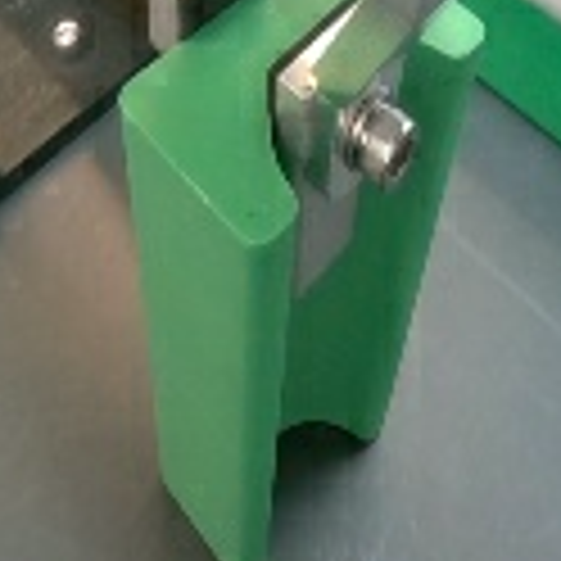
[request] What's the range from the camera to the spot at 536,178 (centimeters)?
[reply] 26.2 cm
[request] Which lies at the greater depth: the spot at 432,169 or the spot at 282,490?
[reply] the spot at 282,490
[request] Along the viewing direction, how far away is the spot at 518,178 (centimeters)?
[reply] 26.1 cm
